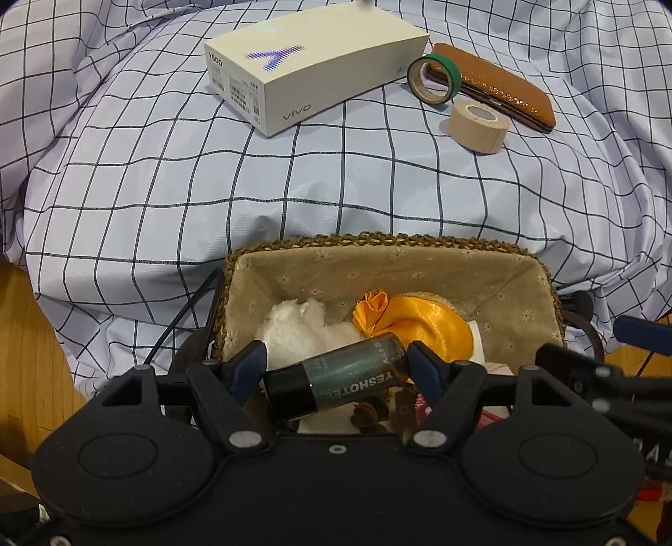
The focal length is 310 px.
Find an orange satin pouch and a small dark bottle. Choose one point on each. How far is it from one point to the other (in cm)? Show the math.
Orange satin pouch: pixel (424, 321), depth ≈ 19.0 cm
Small dark bottle: pixel (336, 380), depth ≈ 13.2 cm
Gap across the image ≈ 5.7 cm
Depth gap = 19.0 - 13.2 = 5.8 cm
Distance = √(gap across the image² + depth gap²) = √(5.7² + 5.8²) = 8.1 cm
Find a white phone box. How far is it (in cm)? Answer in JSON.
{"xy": [311, 67], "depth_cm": 17.7}
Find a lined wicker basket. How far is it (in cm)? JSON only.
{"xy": [529, 290], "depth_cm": 20.9}
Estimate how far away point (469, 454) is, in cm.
5.1
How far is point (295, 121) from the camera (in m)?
0.213
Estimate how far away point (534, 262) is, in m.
0.201
